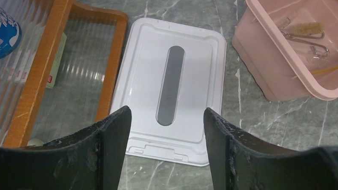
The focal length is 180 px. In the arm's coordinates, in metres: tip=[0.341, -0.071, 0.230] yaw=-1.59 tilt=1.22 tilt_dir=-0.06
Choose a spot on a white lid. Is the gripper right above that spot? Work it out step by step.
White lid: pixel (139, 79)
Spot straight below the gripper: (158, 133)
Error right in the image ≈ -0.042 m
Error up in the image ≈ 0.105 m
Image right, in the arm's axes = (cos(yaw), sin(yaw)) = (cos(-1.59), sin(-1.59)) = (-0.019, -1.000)
Image up, in the arm's axes = (-sin(yaw), cos(yaw)) = (1.000, -0.019)
Move = error right × image right + error up × image up = -0.042 × (-0.019, -1.000) + 0.105 × (1.000, -0.019) = (0.106, 0.040) m
New position = tip + move = (0.341, -0.071) + (0.106, 0.040) = (0.447, -0.031) m
Distance to move = √(0.106² + 0.040²) = 0.113 m
Lined up (within 0.02 m)? 0.113 ≥ 0.02, so no
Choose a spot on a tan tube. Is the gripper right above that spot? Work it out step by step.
Tan tube: pixel (335, 67)
Spot straight below the gripper: (158, 133)
Error right in the image ≈ 0.375 m
Error up in the image ≈ 0.143 m
Image right, in the arm's axes = (cos(yaw), sin(yaw)) = (cos(-1.59), sin(-1.59)) = (-0.019, -1.000)
Image up, in the arm's axes = (-sin(yaw), cos(yaw)) = (1.000, -0.019)
Move = error right × image right + error up × image up = 0.375 × (-0.019, -1.000) + 0.143 × (1.000, -0.019) = (0.136, -0.378) m
New position = tip + move = (0.341, -0.071) + (0.136, -0.378) = (0.477, -0.449) m
Distance to move = √(0.136² + (-0.378)²) = 0.402 m
Lined up (within 0.02 m)? 0.402 ≥ 0.02, so no
